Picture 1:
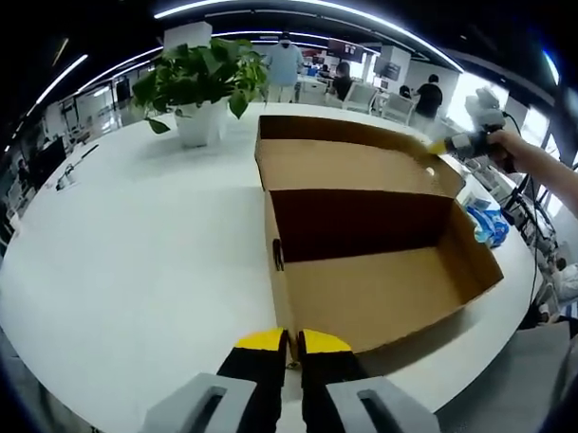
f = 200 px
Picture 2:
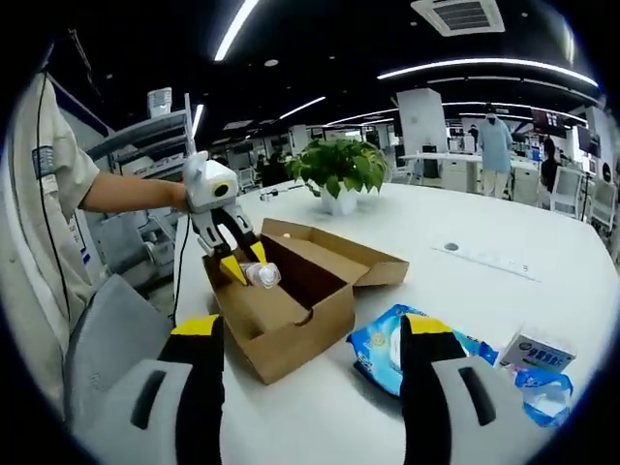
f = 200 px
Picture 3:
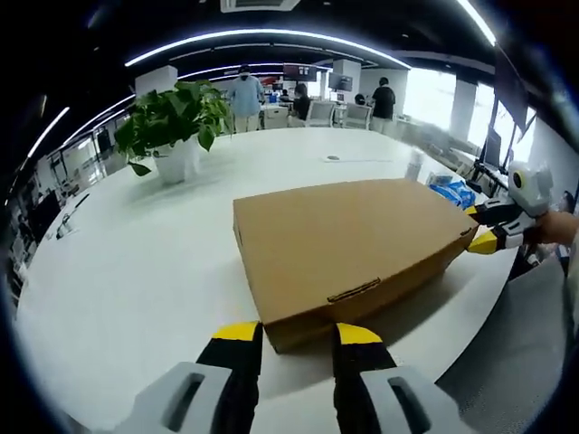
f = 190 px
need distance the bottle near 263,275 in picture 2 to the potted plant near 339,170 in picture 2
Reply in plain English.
Around 21.0 inches.
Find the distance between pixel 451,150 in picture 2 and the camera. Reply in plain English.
Estimated at 161.3 inches.
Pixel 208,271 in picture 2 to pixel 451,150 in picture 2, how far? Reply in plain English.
That's roughly 226.8 inches.
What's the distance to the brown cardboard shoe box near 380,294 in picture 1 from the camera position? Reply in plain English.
About 8.2 inches.
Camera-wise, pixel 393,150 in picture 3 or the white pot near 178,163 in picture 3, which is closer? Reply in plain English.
That would be the white pot near 178,163 in picture 3.
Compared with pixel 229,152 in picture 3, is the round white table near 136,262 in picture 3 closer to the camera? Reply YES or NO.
YES.
